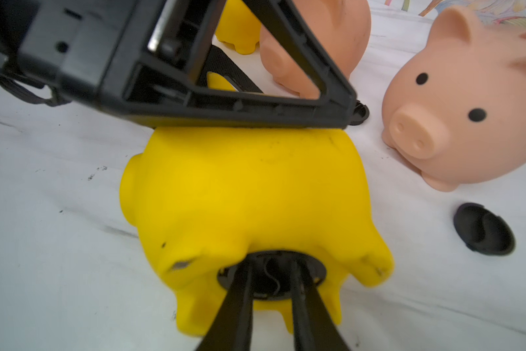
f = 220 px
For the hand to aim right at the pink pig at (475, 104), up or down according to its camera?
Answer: up
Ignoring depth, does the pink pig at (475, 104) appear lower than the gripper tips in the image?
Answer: no
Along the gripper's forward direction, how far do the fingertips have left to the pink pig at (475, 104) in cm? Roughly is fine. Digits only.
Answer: 6
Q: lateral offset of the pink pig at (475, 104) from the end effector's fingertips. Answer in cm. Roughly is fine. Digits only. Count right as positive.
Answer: +12
